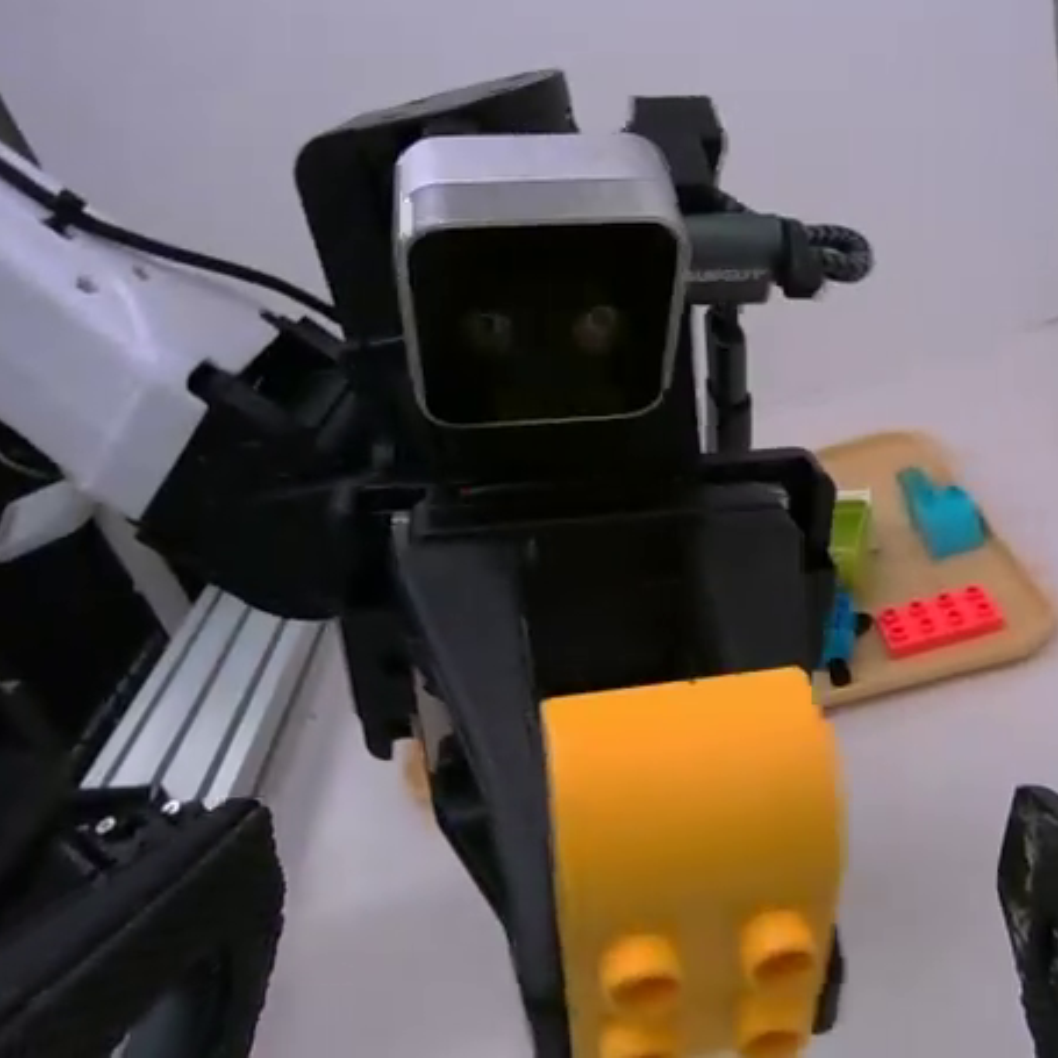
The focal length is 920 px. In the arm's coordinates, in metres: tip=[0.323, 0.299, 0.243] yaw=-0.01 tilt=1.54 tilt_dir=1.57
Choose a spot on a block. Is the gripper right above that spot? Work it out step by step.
Block: at (698, 838)
Going straight down, the gripper lands at: (635, 844)
Offset right in the picture ≈ 0.006 m
Offset up in the picture ≈ 0.001 m
Picture right, in the arm's axes = (cos(yaw), sin(yaw)) = (cos(-0.01), sin(-0.01)) = (1.000, -0.010)
Picture up, in the arm's axes = (-sin(yaw), cos(yaw)) = (0.010, 1.000)
Move = offset right × picture right + offset up × picture up = 0.006 × (1.000, -0.010) + 0.001 × (0.010, 1.000) = (0.006, 0.001) m
Target = tip + move = (0.323, 0.299) + (0.006, 0.001) = (0.329, 0.300) m
Length of the move = √(0.006² + 0.001²) = 0.006 m
Lined up (within 0.02 m)? 0.006 < 0.02, so yes
